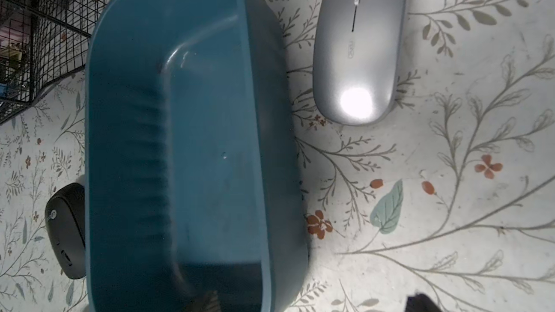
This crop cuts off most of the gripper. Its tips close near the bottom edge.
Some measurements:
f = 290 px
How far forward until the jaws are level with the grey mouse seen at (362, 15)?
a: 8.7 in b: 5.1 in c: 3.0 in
b

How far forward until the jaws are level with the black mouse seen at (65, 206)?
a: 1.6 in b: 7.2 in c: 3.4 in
b

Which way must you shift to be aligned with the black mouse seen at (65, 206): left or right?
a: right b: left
b

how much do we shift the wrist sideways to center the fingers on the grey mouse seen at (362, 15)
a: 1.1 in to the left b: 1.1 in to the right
b

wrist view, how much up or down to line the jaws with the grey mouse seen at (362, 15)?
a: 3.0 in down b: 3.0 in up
b

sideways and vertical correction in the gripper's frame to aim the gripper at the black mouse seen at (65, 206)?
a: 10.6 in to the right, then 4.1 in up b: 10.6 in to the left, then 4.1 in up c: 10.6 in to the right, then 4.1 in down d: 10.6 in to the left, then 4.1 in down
d

